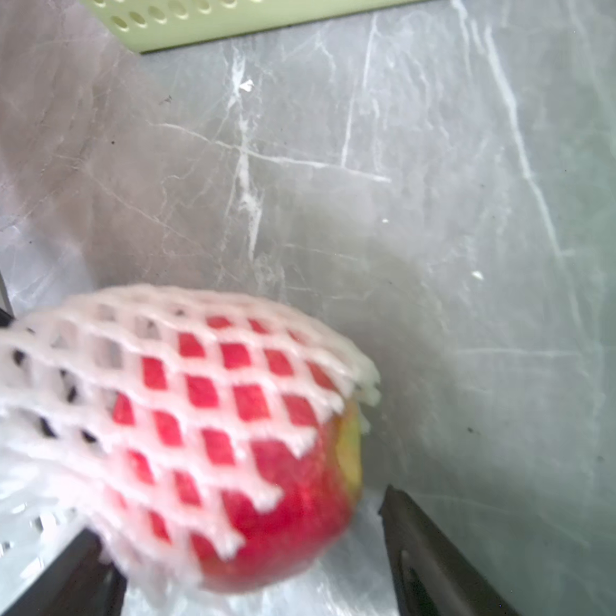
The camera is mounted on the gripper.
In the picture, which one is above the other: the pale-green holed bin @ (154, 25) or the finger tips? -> the pale-green holed bin @ (154, 25)
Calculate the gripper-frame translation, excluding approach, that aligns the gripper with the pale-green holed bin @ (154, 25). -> left: 6.0 cm, up: 13.0 cm
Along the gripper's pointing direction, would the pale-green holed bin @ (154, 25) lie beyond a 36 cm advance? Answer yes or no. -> no
